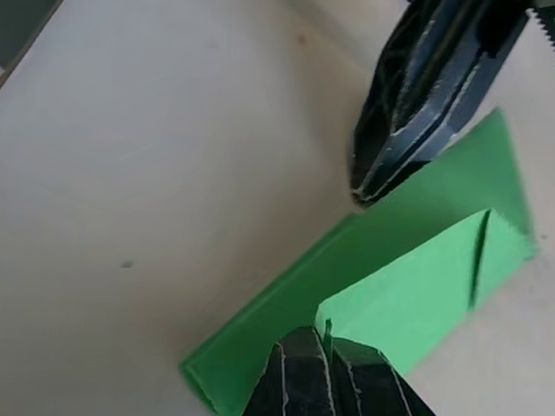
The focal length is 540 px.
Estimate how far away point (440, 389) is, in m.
0.144
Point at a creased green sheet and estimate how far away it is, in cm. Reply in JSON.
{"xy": [416, 293], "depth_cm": 13.9}
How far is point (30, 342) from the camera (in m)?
0.096
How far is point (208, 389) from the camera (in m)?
0.112
